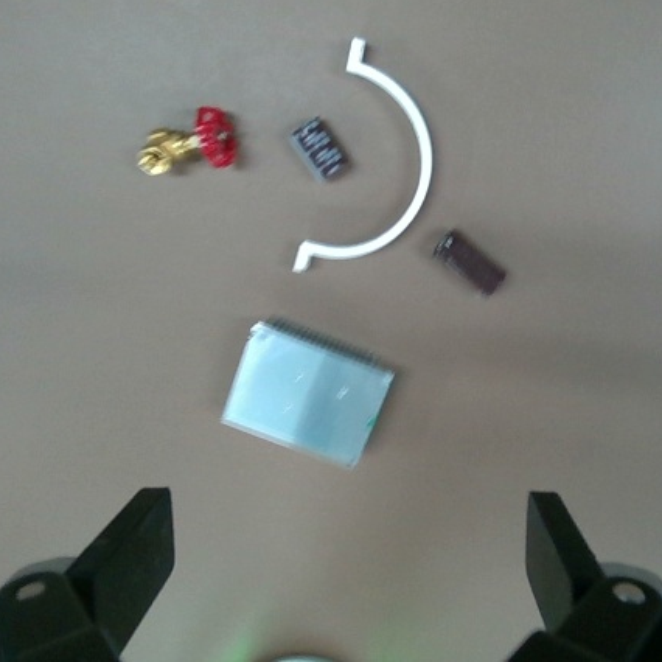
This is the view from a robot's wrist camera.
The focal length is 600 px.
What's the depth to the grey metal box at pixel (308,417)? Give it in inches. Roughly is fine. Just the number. 22
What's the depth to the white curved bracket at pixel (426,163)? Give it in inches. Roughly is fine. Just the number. 20
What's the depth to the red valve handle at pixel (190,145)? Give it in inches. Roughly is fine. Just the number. 20
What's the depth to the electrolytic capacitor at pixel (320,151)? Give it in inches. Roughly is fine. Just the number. 20
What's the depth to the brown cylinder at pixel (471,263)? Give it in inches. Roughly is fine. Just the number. 21
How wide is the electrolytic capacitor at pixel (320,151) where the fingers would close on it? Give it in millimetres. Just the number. 35
